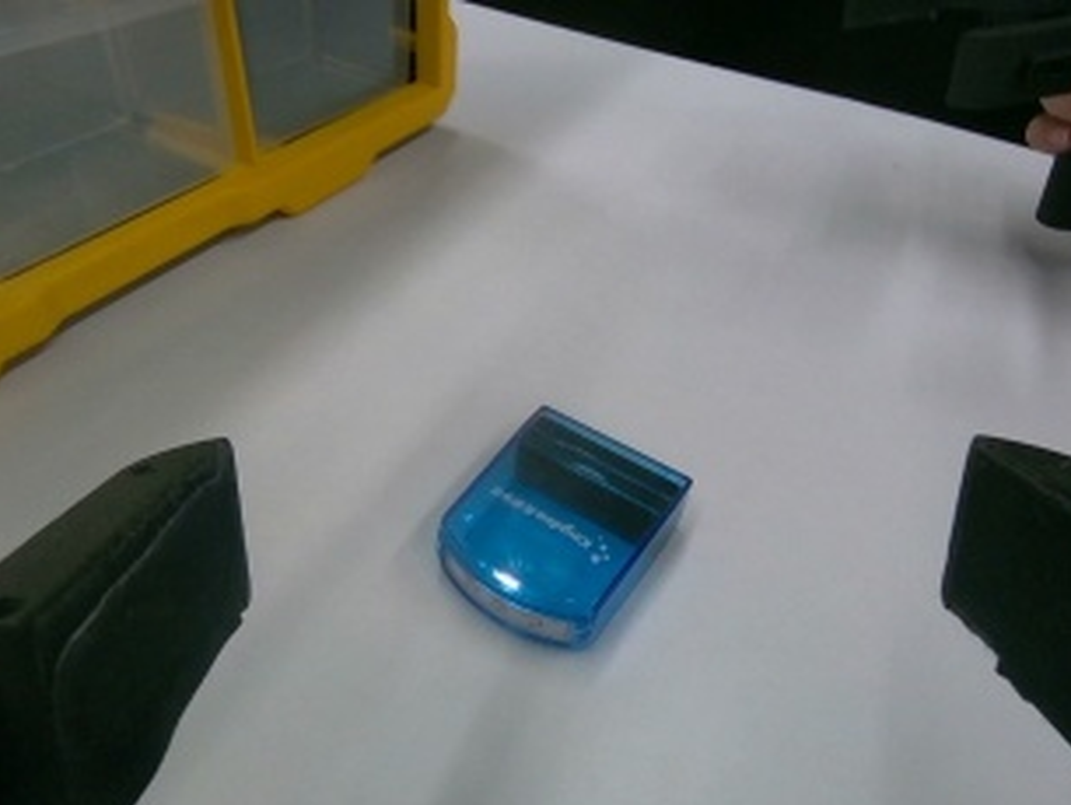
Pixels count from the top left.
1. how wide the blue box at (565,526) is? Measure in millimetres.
around 50 millimetres
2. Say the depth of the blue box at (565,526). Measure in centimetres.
around 20 centimetres
